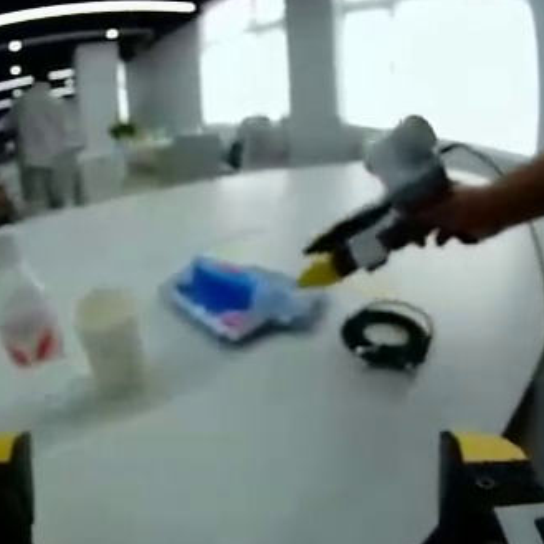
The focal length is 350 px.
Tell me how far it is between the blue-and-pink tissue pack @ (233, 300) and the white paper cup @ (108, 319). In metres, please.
0.168
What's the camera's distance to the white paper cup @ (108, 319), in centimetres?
30.0
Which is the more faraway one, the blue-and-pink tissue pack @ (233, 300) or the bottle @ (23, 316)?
blue-and-pink tissue pack
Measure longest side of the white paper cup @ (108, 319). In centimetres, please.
10.8
